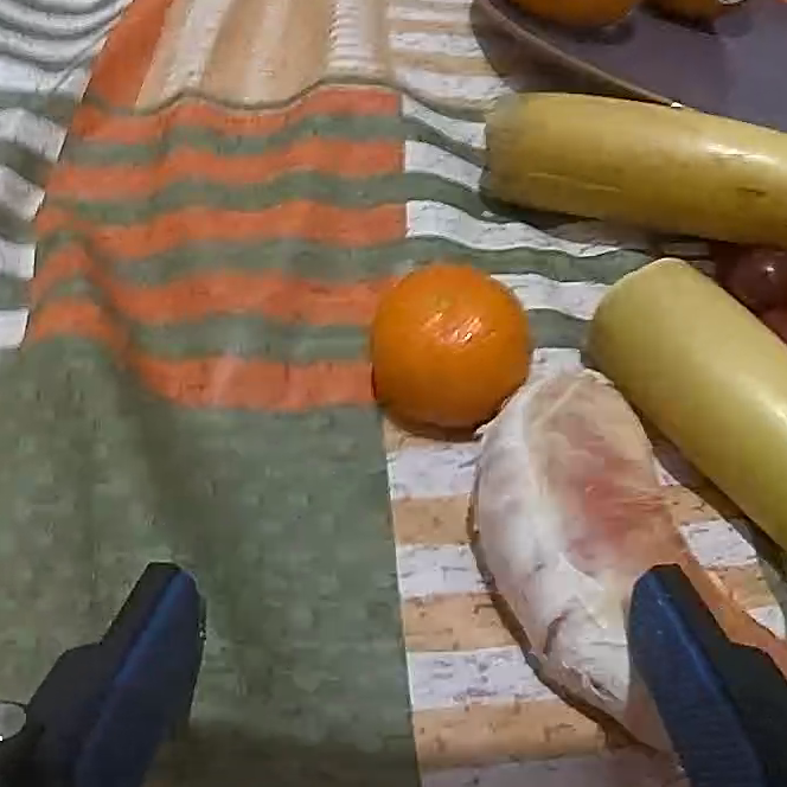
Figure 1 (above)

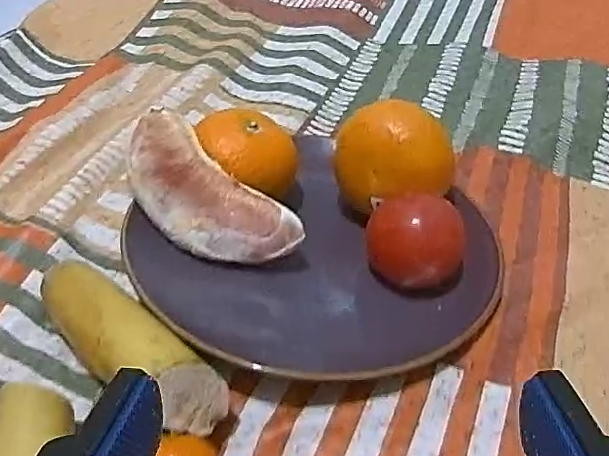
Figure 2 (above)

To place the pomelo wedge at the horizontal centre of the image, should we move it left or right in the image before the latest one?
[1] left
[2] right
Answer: 1
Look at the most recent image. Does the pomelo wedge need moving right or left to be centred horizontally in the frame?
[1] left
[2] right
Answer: 2
